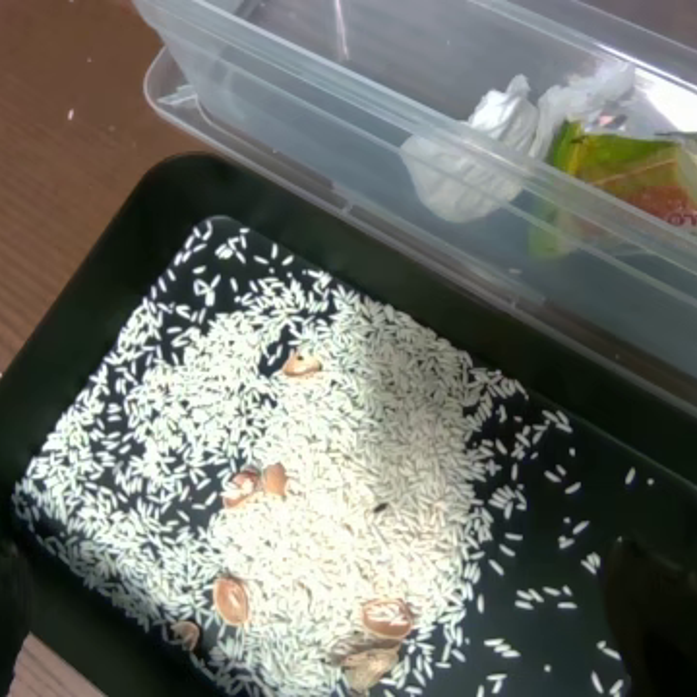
<question>Tell me whether the black tray seen at (196, 186) is left or right of the end effector. Use a full sentence.</question>
<answer>The lateral correction needed for the black tray seen at (196, 186) is to the left.</answer>
<question>The black tray seen at (196, 186): how far in front of the fingers, along the direction the hand points (millimetres)? Use a full sentence.</question>
<answer>Along where the gripper points, the separation between its tips and the black tray seen at (196, 186) is 203 mm.</answer>
